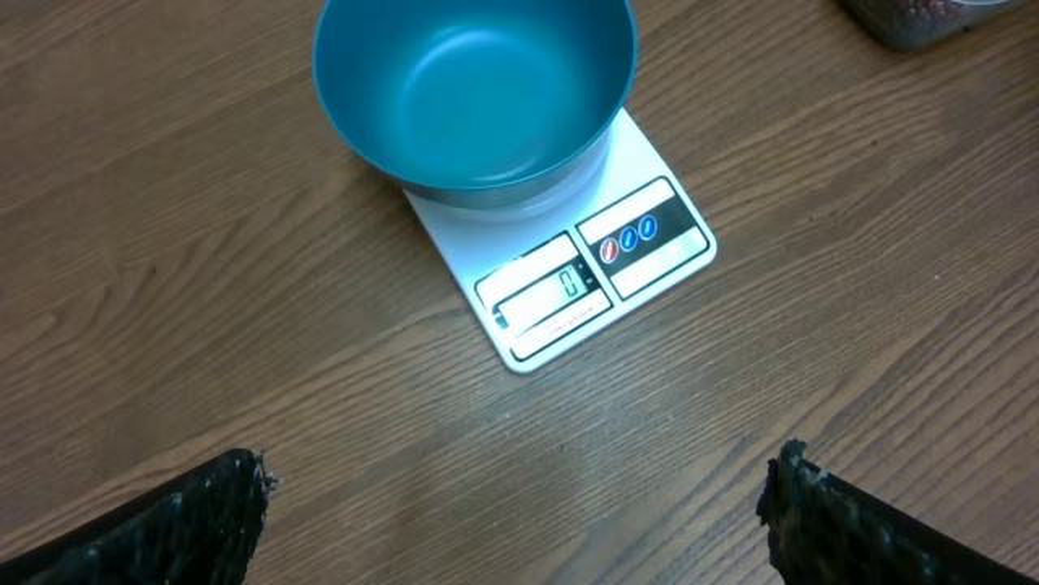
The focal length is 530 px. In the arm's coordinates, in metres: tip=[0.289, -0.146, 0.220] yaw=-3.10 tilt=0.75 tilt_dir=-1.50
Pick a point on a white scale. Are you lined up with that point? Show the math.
White scale: pixel (564, 259)
Spot straight below the gripper: (528, 461)
Offset right in the picture ≈ 0.021 m
Offset up in the picture ≈ 0.119 m
Picture right, in the arm's axes = (cos(yaw), sin(yaw)) = (cos(-3.10), sin(-3.10)) = (-0.999, -0.042)
Picture up, in the arm's axes = (-sin(yaw), cos(yaw)) = (0.042, -0.999)
Move = offset right · picture right + offset up · picture up = 0.021 · (-0.999, -0.042) + 0.119 · (0.042, -0.999) = (-0.016, -0.120) m
Target = tip + move = (0.289, -0.146) + (-0.016, -0.120) = (0.273, -0.266) m
Distance to move = √((-0.016)² + (-0.120)²) = 0.121 m
Lined up (within 0.02 m)? 0.121 ≥ 0.02, so no
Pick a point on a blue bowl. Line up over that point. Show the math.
Blue bowl: pixel (474, 88)
Spot straight below the gripper: (528, 461)
Offset right in the picture ≈ -0.036 m
Offset up in the picture ≈ 0.225 m
Picture right, in the arm's axes = (cos(yaw), sin(yaw)) = (cos(-3.10), sin(-3.10)) = (-0.999, -0.042)
Picture up, in the arm's axes = (-sin(yaw), cos(yaw)) = (0.042, -0.999)
Move = offset right · picture right + offset up · picture up = -0.036 · (-0.999, -0.042) + 0.225 · (0.042, -0.999) = (0.045, -0.223) m
Target = tip + move = (0.289, -0.146) + (0.045, -0.223) = (0.334, -0.369) m
Distance to move = √(0.045² + (-0.223)²) = 0.227 m
Lined up before moving (within 0.02 m)? 0.227 ≥ 0.02, so no
